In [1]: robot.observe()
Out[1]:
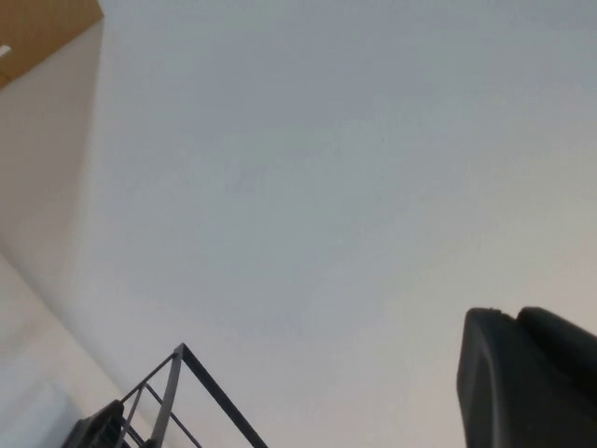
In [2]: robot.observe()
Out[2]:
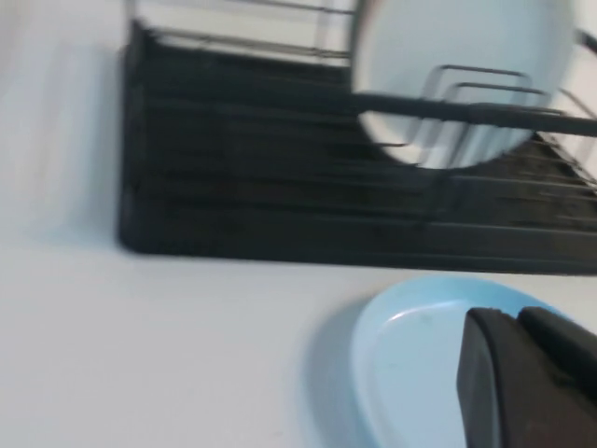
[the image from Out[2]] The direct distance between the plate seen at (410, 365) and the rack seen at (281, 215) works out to six inches.
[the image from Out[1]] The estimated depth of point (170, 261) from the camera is twenty-six inches.
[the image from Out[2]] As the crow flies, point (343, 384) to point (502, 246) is seven inches.
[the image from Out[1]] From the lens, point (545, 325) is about four inches away.
